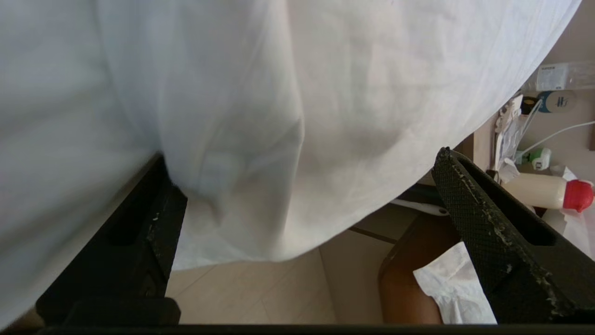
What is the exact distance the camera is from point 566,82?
0.738m

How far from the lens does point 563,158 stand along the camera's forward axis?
0.868 meters

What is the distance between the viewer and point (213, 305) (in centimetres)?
80.6

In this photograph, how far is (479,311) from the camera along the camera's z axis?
25.92 inches

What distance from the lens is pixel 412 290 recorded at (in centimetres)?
70.8

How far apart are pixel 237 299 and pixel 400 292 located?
46.3cm

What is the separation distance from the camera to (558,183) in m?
0.731

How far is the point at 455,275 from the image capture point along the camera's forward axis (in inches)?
25.41

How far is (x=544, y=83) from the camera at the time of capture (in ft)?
2.510

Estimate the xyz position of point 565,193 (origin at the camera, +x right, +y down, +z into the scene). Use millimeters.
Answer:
(656, 61, 722)

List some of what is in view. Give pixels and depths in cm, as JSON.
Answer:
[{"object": "red-capped bottle", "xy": [544, 193], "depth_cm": 74.0}]

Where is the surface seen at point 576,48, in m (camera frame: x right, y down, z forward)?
(0.717, -0.311, 0.761)
